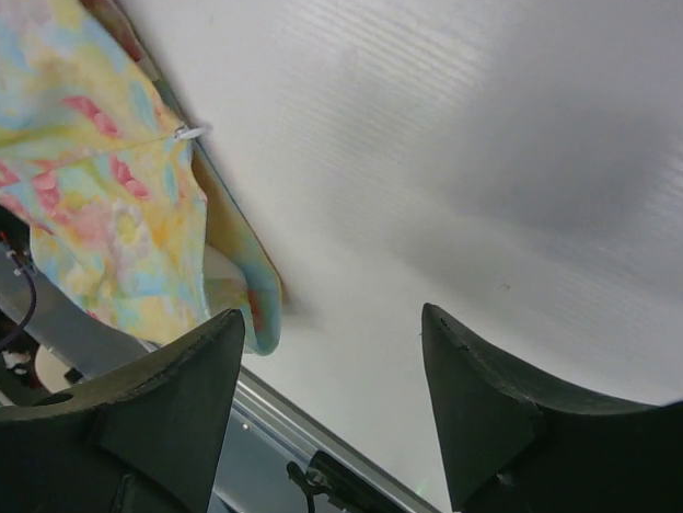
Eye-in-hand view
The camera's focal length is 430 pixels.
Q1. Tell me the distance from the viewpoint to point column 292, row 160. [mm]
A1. Approximately 205 mm.

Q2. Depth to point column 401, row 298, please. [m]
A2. Approximately 0.220 m.

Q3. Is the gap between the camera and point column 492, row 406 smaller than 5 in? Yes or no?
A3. Yes.

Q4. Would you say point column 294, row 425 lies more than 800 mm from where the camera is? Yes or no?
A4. No.

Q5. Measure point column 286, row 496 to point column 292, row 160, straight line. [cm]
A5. Approximately 50.8 cm.

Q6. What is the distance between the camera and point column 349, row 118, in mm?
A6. Approximately 174 mm.

